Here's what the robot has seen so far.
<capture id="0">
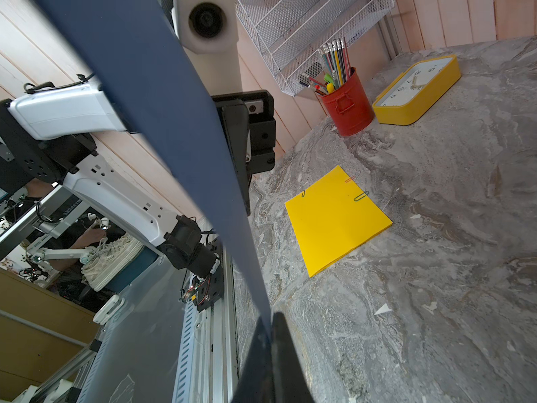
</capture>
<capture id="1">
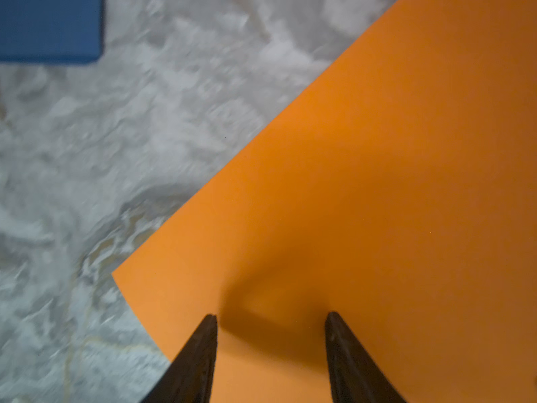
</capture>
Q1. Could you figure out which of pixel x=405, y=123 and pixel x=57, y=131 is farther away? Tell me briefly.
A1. Pixel x=57, y=131, by depth.

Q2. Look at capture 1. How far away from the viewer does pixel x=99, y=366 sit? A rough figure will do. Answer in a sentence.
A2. It's about 5 inches away.

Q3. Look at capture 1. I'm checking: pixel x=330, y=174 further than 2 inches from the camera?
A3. Yes

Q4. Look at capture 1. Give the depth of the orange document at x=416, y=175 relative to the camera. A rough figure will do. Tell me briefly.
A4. 3 inches, roughly.

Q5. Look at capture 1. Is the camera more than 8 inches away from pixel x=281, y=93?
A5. No

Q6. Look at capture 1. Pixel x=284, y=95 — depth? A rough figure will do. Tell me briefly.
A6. 4 inches from the camera.

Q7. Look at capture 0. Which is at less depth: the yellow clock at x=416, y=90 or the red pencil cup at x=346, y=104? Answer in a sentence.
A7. I'd say the yellow clock.

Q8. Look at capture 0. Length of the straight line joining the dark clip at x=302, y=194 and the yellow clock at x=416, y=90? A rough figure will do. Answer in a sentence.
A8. My estimate is 12 inches.

